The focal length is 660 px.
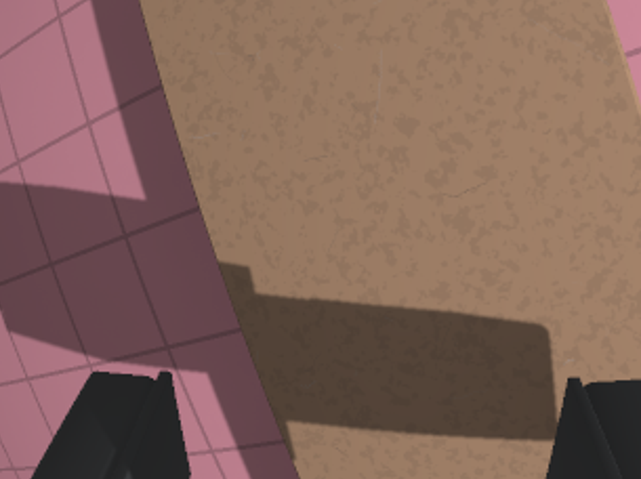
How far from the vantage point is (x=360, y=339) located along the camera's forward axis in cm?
12.0

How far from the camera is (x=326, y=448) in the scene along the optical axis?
5.04 inches

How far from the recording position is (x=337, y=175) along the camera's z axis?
115mm

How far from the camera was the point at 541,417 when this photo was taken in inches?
4.35

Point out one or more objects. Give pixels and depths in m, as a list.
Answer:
- box [425,204]: 0.110 m

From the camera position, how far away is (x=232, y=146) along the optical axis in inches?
4.77

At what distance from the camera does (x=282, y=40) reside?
113 mm
